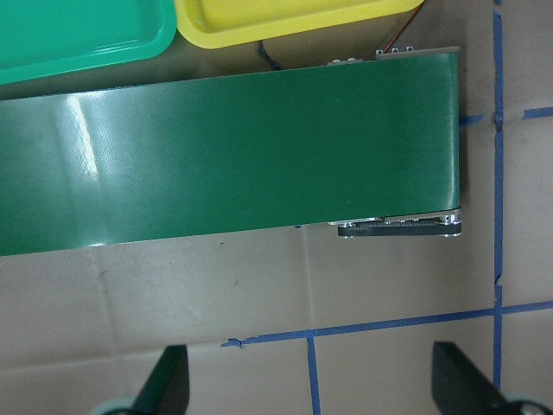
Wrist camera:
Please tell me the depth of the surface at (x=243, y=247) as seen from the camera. 0.475 m
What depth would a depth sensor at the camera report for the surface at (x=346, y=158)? 0.386 m
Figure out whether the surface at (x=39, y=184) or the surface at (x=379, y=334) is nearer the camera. the surface at (x=39, y=184)
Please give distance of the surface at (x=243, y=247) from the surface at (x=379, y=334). 0.205 m
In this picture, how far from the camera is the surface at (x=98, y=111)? 0.370 m
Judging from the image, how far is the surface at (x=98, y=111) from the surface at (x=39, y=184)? 0.092 m
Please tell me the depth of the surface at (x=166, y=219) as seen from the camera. 0.392 m
